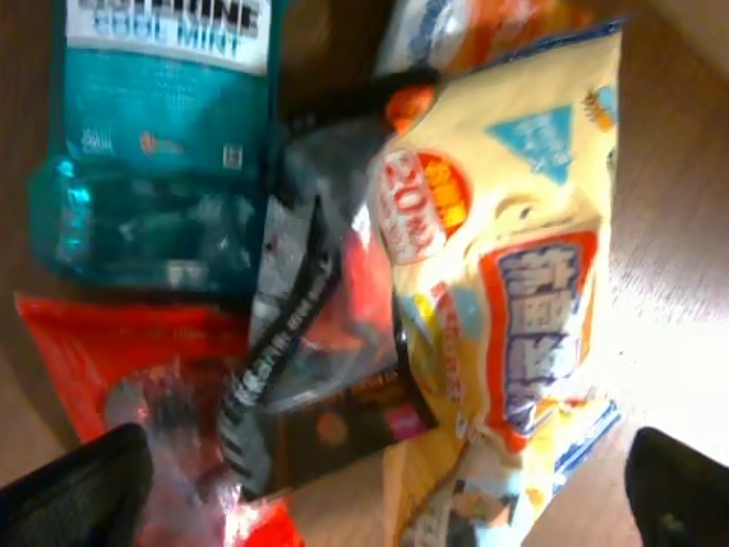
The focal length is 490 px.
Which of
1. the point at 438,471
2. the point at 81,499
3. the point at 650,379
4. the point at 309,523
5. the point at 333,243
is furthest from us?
the point at 650,379

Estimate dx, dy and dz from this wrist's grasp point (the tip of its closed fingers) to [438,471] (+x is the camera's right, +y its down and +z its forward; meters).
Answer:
(0.024, 0.039, 0.087)

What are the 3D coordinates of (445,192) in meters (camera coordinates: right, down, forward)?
(0.026, -0.026, 0.158)

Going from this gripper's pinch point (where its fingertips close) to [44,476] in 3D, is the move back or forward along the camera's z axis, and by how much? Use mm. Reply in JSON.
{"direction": "back", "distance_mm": 22}

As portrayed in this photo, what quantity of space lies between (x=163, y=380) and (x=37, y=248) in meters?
0.06

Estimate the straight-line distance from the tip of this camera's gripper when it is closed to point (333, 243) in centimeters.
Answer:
7.1

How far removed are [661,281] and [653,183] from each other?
5.3 cm

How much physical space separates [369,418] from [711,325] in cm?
22.2

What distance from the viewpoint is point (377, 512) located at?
0.23 metres

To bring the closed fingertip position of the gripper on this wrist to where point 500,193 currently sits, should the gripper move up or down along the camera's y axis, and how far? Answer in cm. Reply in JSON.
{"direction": "up", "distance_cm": 6.0}

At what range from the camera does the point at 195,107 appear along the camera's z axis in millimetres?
161

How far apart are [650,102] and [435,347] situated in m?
0.18

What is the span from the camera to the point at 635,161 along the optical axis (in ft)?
0.80

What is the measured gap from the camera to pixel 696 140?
253 mm

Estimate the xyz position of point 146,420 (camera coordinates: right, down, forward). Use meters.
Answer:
(-0.067, 0.045, 0.154)

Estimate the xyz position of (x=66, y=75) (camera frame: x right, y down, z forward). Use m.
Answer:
(-0.093, -0.062, 0.156)

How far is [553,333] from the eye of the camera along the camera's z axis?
0.16 metres

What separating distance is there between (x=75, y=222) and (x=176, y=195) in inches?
1.24

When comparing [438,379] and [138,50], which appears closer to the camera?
[138,50]

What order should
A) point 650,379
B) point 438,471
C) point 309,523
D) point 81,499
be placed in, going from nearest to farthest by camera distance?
point 81,499 < point 438,471 < point 309,523 < point 650,379

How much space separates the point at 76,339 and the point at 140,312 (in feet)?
0.06

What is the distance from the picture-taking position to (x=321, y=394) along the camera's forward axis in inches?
6.32

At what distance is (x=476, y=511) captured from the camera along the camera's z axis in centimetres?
17.2

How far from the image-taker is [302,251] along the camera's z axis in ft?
0.50

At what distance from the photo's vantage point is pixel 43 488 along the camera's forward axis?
0.07 meters

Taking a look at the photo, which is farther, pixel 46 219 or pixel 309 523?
pixel 309 523

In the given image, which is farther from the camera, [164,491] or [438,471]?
[438,471]
